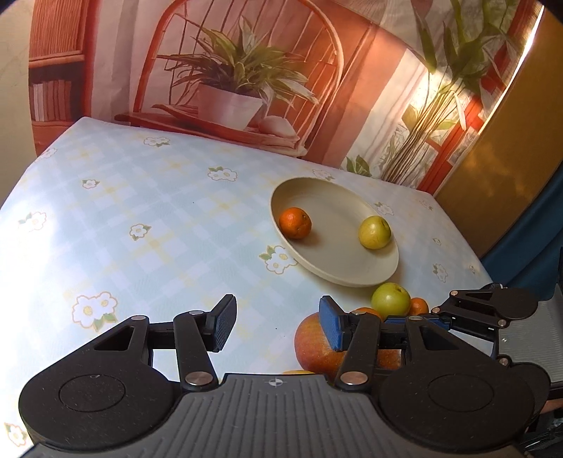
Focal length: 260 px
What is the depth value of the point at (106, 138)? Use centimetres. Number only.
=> 35.1
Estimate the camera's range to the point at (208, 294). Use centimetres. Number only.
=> 24.4
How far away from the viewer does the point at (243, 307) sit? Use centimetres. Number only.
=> 24.7
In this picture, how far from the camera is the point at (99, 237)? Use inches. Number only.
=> 9.3
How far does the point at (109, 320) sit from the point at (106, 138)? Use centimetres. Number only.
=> 31.8
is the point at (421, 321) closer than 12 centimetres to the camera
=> Yes.
